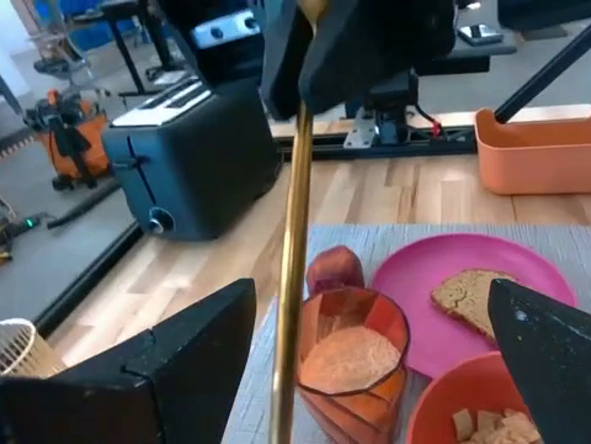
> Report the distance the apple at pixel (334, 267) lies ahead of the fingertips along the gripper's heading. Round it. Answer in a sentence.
The forward distance from the fingertips along the gripper's pointing direction to the apple at pixel (334, 267) is 27 cm.
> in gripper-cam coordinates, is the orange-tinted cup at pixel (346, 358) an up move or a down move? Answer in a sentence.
In my own camera frame, to point at the orange-tinted cup at pixel (346, 358) I have to go down.
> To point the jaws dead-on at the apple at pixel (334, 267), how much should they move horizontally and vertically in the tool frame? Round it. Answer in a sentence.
To line the gripper up with the apple at pixel (334, 267) in its own frame, it should move 1 cm left and 12 cm down.
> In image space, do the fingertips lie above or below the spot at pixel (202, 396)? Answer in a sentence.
In the photo, the fingertips are above the spot at pixel (202, 396).
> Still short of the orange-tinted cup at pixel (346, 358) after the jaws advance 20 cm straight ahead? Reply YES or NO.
NO
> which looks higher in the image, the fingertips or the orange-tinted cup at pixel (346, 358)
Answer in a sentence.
In the image, the fingertips appear higher than the orange-tinted cup at pixel (346, 358).
